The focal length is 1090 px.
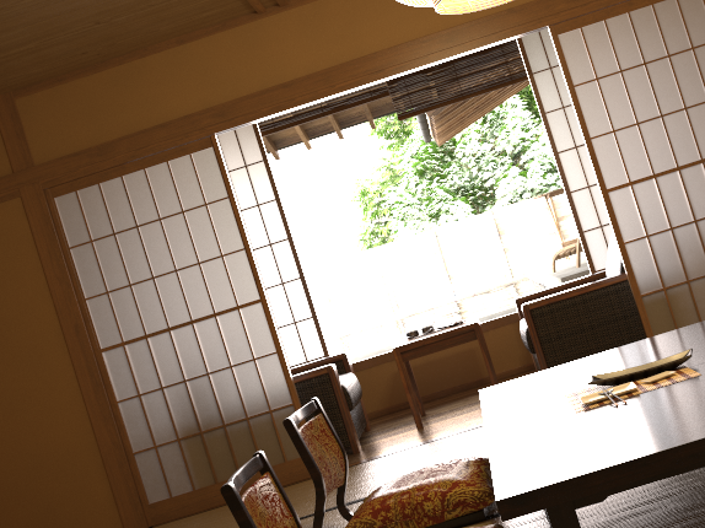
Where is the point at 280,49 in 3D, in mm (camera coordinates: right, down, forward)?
(-387, -1160, 5902)

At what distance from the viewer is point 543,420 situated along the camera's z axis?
11.1ft

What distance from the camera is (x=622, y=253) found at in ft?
18.9

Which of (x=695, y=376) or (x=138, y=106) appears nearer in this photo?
(x=695, y=376)

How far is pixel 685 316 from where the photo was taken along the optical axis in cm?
862

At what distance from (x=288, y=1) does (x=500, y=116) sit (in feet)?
43.0

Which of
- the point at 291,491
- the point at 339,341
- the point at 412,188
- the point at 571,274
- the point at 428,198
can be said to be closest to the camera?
the point at 291,491

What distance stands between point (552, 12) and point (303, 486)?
9.27ft

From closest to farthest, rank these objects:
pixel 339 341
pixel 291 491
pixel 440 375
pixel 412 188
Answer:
1. pixel 291 491
2. pixel 440 375
3. pixel 339 341
4. pixel 412 188

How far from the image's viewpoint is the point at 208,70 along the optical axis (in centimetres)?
594

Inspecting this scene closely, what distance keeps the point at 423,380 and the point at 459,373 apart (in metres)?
0.26

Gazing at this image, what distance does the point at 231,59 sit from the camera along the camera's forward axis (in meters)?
5.93

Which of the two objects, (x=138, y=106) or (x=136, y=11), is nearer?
(x=136, y=11)

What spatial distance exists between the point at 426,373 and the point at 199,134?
2.54 metres

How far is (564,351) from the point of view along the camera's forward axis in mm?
6126

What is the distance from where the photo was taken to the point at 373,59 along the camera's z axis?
230 inches

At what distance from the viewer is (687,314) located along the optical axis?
8405 mm

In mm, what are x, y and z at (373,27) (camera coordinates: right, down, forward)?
(117, -1275, 5854)

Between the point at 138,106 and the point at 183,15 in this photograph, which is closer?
the point at 183,15

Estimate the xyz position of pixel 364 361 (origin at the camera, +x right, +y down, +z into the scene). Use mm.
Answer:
(83, 676, 7567)

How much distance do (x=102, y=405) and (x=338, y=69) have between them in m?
2.23

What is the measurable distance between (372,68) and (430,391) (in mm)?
2605

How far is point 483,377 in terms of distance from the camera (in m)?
7.50
